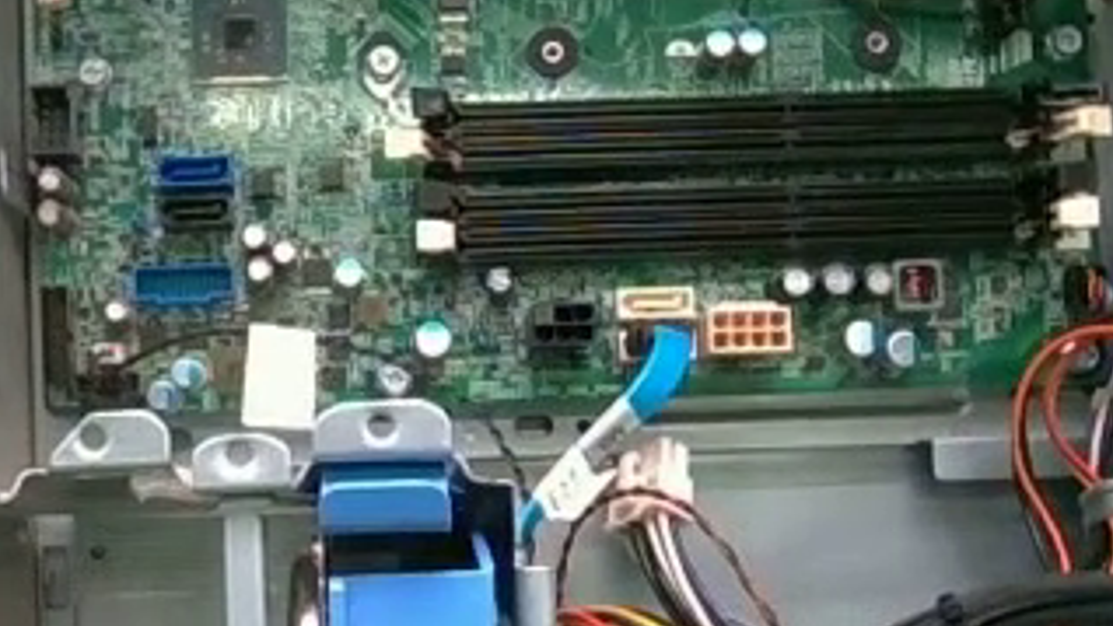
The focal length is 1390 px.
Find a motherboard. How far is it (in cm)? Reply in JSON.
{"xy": [463, 61], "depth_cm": 32.5}
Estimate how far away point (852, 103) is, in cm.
32.2
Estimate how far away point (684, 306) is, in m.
0.319
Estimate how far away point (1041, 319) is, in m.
0.326
